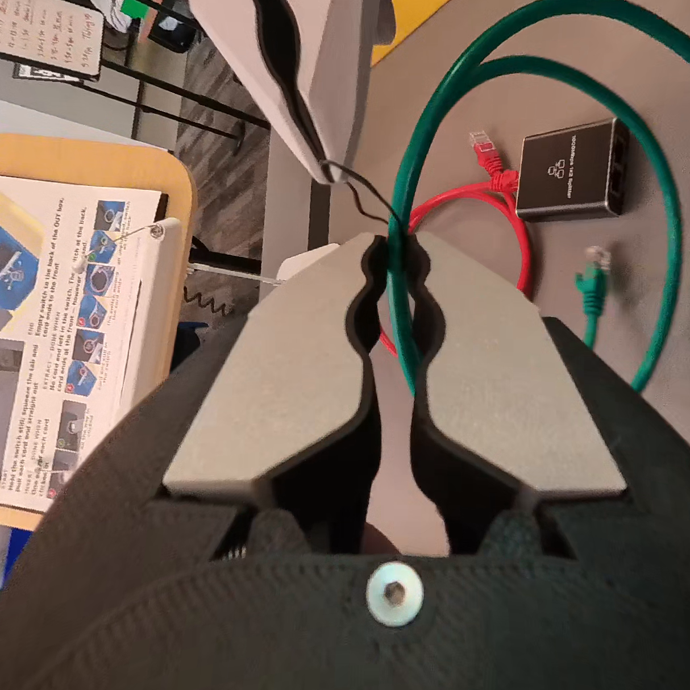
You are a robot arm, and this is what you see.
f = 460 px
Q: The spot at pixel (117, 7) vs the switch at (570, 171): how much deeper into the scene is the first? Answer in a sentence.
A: It's 204.1 centimetres farther away.
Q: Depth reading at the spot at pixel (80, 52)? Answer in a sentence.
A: I'd estimate 135.3 centimetres.
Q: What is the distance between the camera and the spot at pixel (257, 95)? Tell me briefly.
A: 12.9 centimetres from the camera.
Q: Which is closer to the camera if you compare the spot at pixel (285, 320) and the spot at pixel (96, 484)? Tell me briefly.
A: Going with the spot at pixel (96, 484).
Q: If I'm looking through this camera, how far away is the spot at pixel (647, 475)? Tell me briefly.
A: 6.3 centimetres or so.
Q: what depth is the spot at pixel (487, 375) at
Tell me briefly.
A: Roughly 8.0 centimetres from the viewpoint.
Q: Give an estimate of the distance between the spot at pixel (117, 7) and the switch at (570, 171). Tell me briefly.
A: Looks like 294.0 centimetres.
